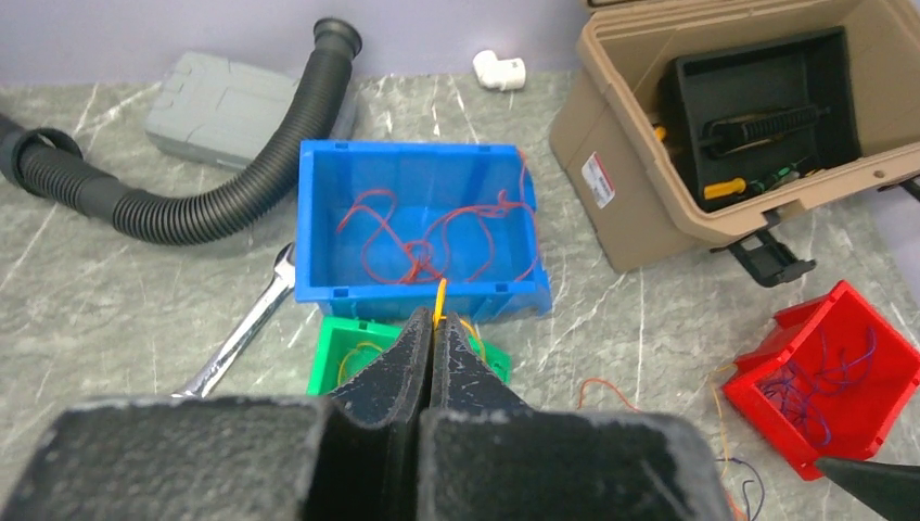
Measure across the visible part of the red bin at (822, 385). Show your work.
Actual size ≈ 18.4 cm
Edges: (768, 440), (886, 322)
Apparent size = √((886 - 768)² + (440 - 322)²) = 167 px
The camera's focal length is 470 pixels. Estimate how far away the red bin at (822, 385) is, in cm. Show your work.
Distance = focal length · actual size / apparent size = 470 · 18.4 / 167 = 51.8 cm
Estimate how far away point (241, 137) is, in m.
0.489
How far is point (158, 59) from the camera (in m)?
0.522
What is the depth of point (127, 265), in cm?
46.7
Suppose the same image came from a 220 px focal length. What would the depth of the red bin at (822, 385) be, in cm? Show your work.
Distance = focal length · actual size / apparent size = 220 · 18.4 / 167 = 24.2 cm
